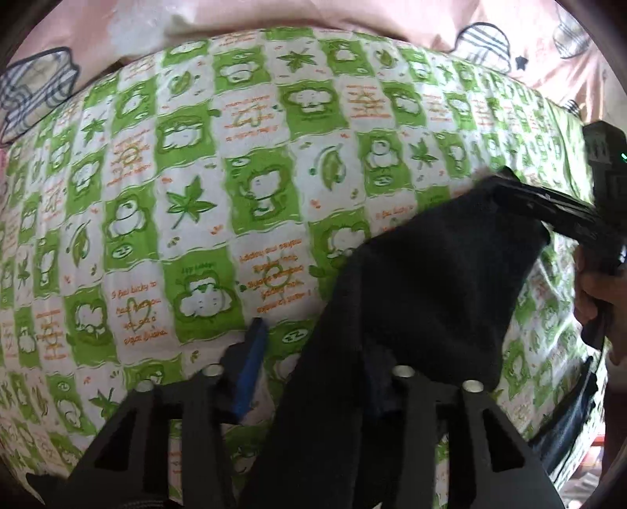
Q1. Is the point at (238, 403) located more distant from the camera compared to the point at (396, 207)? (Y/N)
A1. N

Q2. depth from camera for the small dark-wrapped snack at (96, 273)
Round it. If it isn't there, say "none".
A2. none

